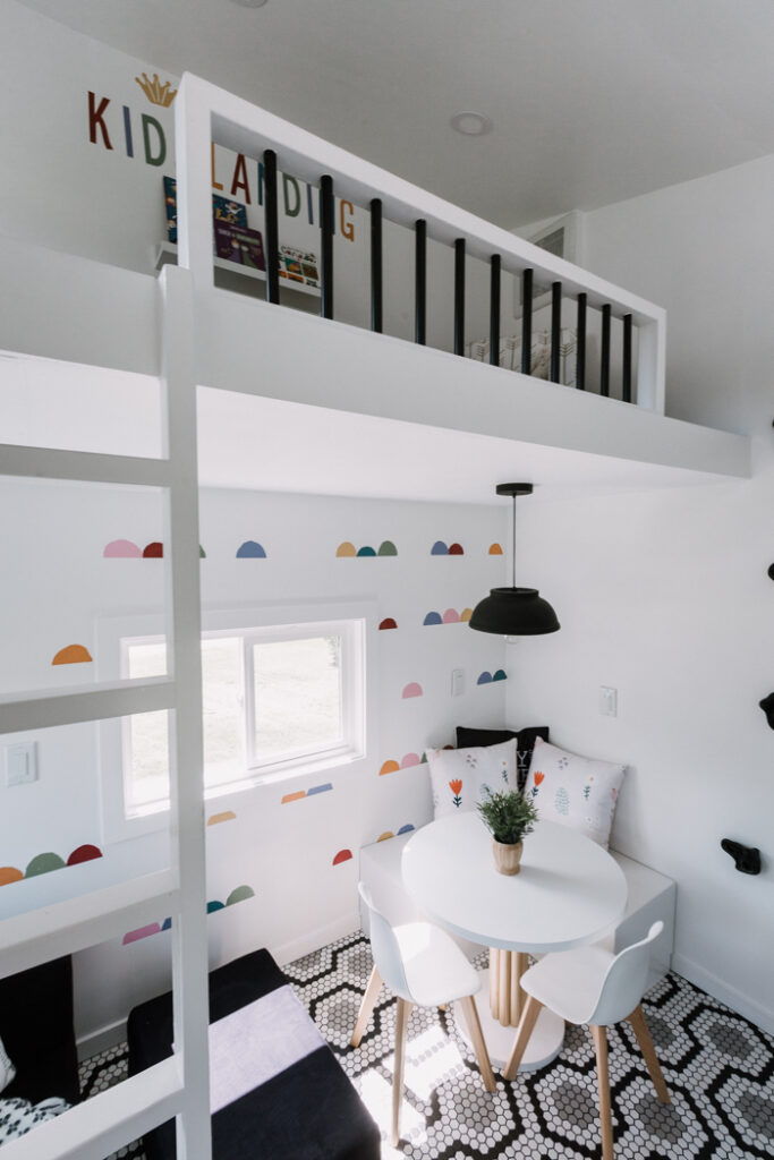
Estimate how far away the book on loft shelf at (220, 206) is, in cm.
207.0
